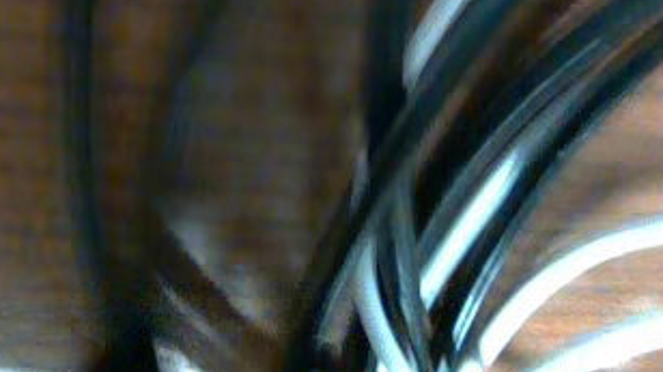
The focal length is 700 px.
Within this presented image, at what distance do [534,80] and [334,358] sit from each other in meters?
0.047

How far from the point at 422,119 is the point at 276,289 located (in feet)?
0.099

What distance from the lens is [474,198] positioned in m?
0.099

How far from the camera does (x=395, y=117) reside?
3.63 inches

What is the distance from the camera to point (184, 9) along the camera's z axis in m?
0.078

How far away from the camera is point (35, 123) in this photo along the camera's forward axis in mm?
77

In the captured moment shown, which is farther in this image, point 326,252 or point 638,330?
point 638,330

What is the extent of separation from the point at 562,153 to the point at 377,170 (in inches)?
1.01

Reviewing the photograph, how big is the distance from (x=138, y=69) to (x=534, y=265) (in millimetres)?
66

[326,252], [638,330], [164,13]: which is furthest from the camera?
[638,330]

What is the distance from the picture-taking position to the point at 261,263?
9.5cm

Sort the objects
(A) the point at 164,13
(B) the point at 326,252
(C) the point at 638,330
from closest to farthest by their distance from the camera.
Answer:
(A) the point at 164,13
(B) the point at 326,252
(C) the point at 638,330

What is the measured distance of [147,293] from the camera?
91 mm

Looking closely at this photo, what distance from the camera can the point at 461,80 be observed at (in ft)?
0.306

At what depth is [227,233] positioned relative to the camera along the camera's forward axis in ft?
0.298

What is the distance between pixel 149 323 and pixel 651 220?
0.253 ft

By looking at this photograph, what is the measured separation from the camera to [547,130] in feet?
0.323

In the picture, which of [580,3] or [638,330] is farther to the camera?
[638,330]

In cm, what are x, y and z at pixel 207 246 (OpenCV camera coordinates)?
(-1.6, 0.8, 9.1)

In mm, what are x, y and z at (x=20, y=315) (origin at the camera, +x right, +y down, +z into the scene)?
(-40, 17, 86)

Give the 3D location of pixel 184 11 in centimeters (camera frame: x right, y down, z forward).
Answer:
(-1.7, -2.0, 7.8)
